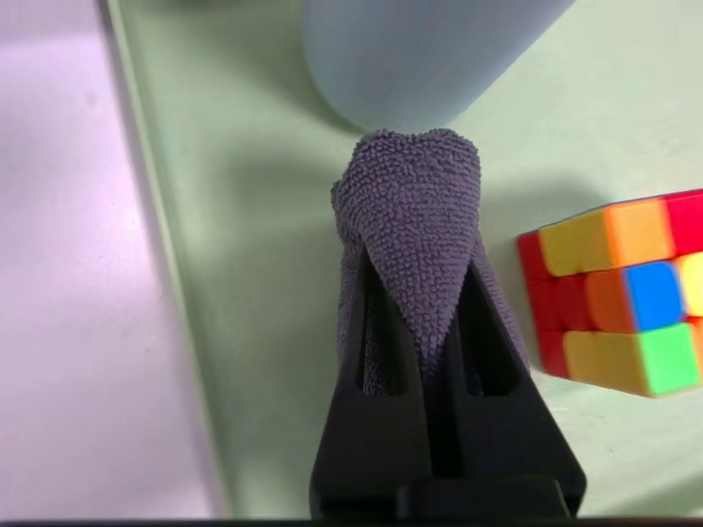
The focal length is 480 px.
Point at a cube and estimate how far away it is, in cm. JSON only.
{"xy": [663, 305], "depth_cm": 13.3}
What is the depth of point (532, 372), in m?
0.183
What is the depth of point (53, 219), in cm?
15.6
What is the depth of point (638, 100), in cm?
20.3
